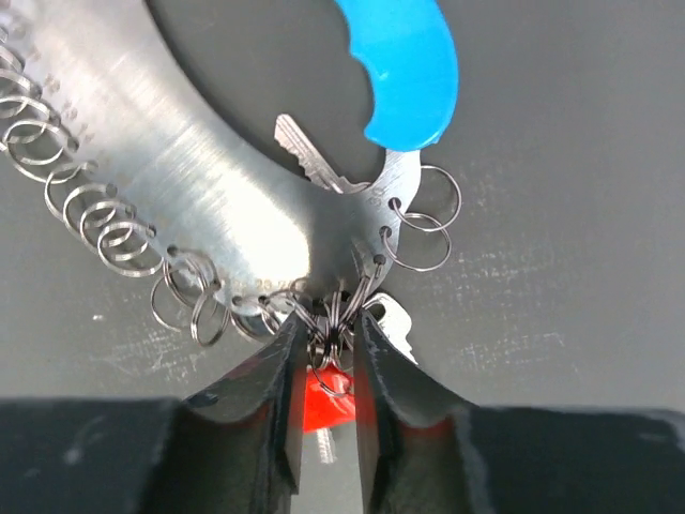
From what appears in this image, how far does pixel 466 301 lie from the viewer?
0.155 meters

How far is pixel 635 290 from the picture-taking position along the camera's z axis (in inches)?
5.92

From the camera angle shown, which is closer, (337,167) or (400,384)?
(400,384)

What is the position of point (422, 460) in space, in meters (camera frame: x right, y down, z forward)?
(0.007, 0.019, 0.039)

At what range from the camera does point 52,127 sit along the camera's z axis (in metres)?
0.143

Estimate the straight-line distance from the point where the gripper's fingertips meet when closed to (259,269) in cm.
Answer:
3.1

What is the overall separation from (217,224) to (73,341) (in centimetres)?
8.1

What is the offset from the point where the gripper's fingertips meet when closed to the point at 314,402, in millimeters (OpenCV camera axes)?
(-7, 32, 5)

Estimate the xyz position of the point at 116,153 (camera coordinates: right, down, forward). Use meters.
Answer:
(-0.078, -0.037, 0.144)

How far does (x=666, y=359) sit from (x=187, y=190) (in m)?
0.188

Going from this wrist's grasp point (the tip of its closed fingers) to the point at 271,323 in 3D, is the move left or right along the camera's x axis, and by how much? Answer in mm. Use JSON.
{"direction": "left", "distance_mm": 22}

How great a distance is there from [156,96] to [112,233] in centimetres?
5.3

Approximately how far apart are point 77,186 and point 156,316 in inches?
2.16

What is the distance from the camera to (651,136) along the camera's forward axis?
0.135 metres

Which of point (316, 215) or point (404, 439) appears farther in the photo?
point (316, 215)

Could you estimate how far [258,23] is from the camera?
0.132 meters

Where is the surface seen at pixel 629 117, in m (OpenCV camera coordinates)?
(0.093, -0.046, 0.134)

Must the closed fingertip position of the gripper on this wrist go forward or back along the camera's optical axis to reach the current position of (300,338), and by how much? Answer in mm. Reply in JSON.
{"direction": "back", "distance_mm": 32}

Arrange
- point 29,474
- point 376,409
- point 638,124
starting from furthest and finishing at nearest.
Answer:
point 638,124
point 376,409
point 29,474

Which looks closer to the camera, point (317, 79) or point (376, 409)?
point (376, 409)

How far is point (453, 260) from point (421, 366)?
0.044 meters

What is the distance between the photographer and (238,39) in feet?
0.437

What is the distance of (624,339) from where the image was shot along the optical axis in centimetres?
15.6

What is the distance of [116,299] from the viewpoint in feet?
0.528

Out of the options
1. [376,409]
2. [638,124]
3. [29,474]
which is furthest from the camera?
[638,124]

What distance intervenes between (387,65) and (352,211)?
0.047m

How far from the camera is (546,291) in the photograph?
0.152m
